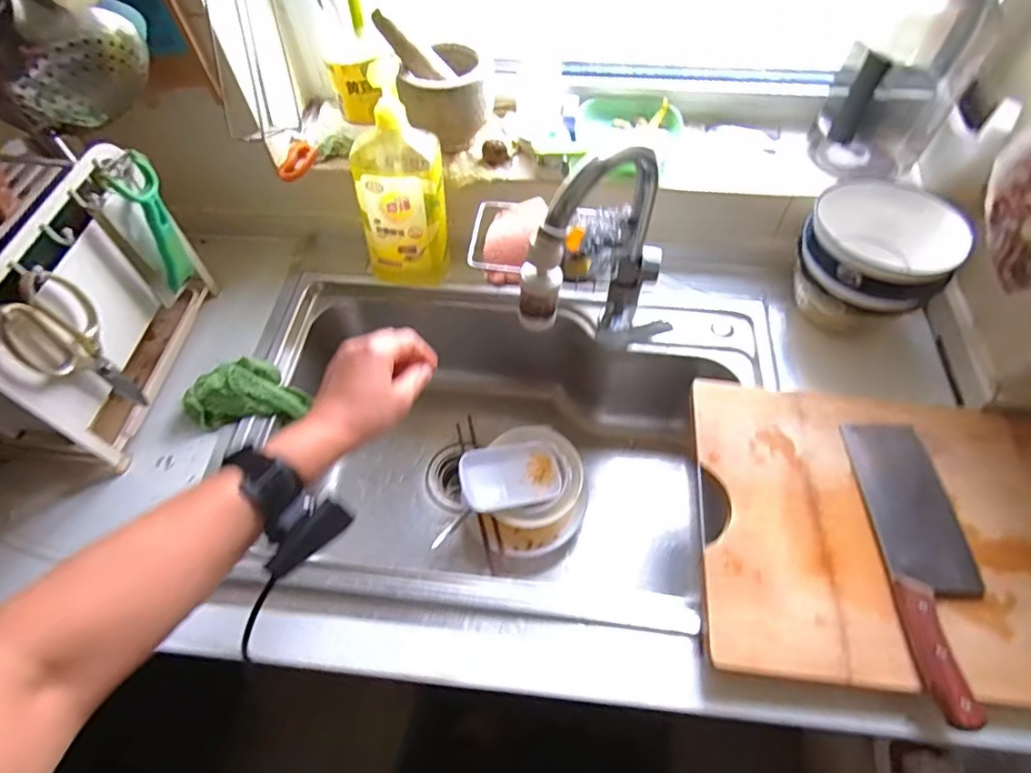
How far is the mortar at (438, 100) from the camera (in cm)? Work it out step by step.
Opposite edges: (445, 42), (446, 153)
True size ≈ 15.2 cm
Size in pixels = √((446 - 445)² + (153 - 42)²) = 111 px
Focal length ≈ 560 px
Depth = focal length × true size / size in pixels = 560 × 15.2 / 111 = 76.7 cm
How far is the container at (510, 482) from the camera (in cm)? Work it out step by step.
Opposite edges: (460, 485), (560, 470)
True size ≈ 14.3 cm
Size in pixels = √((560 - 460)² + (485 - 470)²) = 101 px
Depth = focal length × true size / size in pixels = 560 × 14.3 / 101 = 79.3 cm
